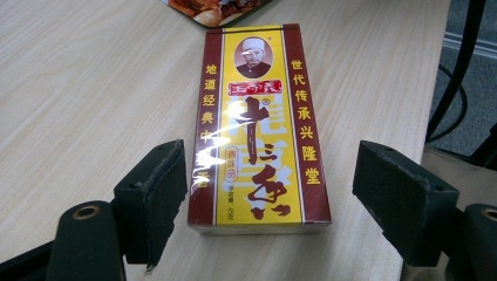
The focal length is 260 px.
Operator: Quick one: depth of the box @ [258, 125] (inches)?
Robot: 4.8in.
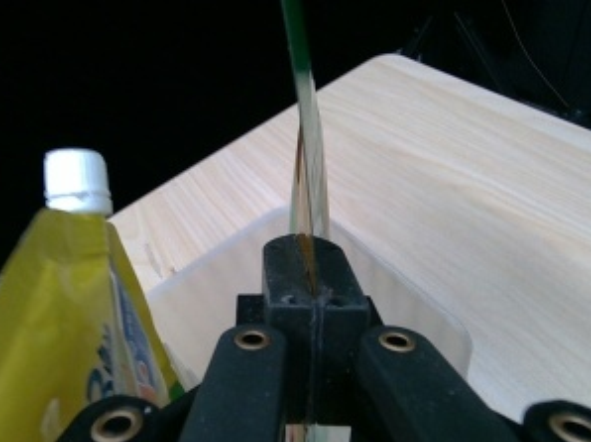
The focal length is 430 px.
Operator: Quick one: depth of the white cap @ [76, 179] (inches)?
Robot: 5.6in.
